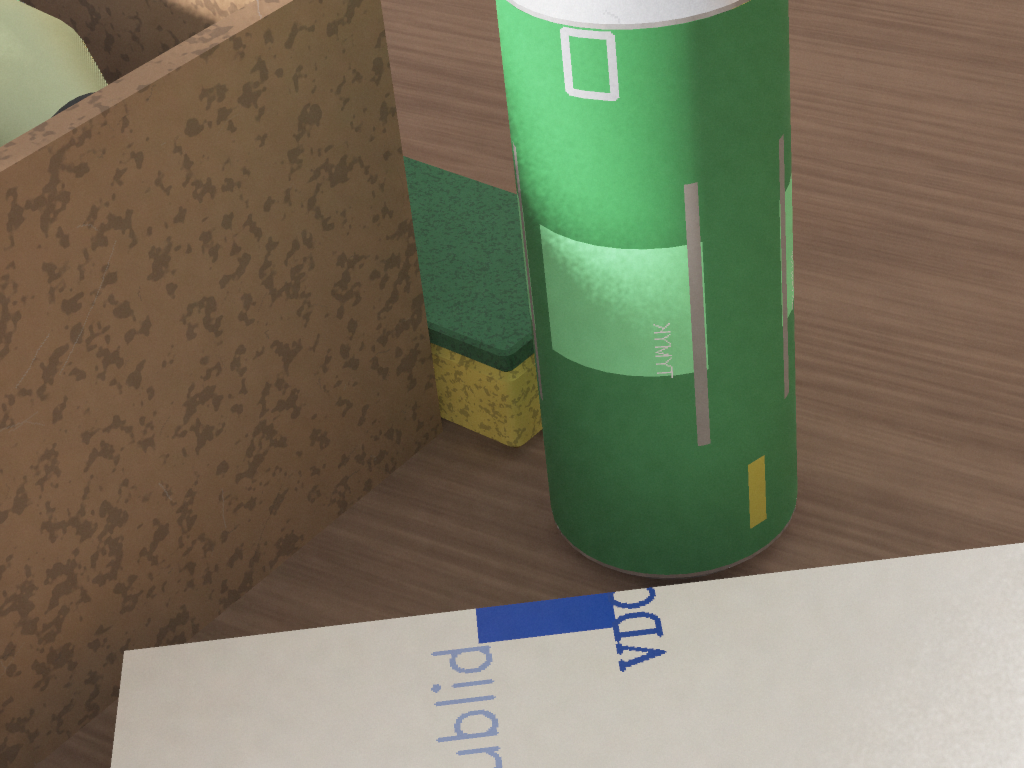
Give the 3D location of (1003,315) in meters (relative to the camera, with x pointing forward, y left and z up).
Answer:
(0.498, -0.118, 0.016)

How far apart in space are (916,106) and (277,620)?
0.836ft

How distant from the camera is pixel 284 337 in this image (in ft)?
1.400

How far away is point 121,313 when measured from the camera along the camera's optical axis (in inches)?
15.25

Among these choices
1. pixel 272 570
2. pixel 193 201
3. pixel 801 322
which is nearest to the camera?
pixel 193 201

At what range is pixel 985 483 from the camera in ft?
1.472

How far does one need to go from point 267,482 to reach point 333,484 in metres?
0.022

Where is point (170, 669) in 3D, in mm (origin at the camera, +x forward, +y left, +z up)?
(392, 64, -54)

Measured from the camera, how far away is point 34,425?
37.8 centimetres

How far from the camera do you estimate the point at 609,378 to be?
1.315 ft

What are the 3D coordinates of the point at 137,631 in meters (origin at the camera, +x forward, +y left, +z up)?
(0.419, 0.076, -0.050)

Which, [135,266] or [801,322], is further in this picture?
[801,322]

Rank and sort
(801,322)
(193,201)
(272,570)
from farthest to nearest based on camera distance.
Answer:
(801,322)
(272,570)
(193,201)

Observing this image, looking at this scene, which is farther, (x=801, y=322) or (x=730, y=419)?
(x=801, y=322)

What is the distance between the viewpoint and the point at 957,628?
381 mm

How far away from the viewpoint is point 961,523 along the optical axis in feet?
1.440

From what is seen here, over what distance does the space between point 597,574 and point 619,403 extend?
0.162 feet

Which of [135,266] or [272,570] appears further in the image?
[272,570]

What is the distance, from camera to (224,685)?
0.387 meters

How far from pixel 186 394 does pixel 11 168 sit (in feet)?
0.227

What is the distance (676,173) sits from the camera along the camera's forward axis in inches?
14.62

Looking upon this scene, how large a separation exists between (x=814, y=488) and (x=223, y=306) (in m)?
0.136

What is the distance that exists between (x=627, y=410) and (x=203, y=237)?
88mm
